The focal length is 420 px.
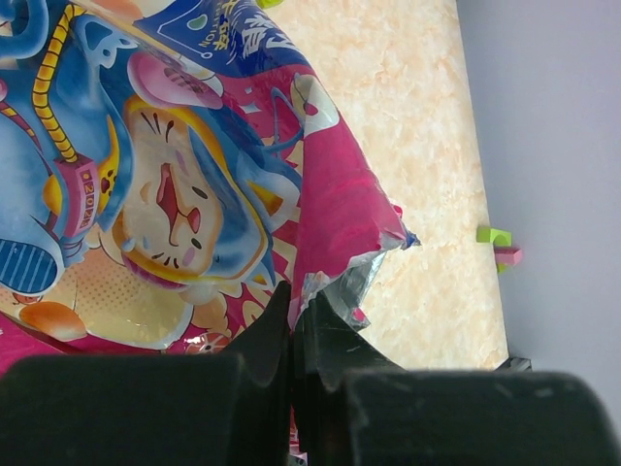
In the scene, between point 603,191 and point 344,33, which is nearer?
point 344,33

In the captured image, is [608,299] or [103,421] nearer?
[103,421]

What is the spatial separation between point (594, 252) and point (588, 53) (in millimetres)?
325

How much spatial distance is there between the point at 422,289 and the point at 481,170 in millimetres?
292

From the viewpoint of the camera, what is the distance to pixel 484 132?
2.560 feet

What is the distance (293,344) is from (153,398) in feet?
0.198

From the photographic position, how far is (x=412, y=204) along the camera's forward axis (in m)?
0.630

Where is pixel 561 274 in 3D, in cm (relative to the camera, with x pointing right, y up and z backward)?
(45.8, -7.6, -77.2)

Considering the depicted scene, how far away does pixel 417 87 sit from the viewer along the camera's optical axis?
645 mm

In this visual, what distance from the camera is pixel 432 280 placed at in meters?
0.656

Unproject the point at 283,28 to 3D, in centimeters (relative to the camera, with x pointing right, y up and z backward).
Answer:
(-3.1, 23.7, -48.4)

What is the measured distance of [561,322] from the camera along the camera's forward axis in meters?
0.791

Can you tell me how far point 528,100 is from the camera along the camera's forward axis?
0.741 m

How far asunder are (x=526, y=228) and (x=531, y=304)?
0.501 feet

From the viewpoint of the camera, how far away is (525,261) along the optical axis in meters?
0.815

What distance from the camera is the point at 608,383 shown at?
0.754m

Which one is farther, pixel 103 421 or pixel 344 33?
pixel 344 33
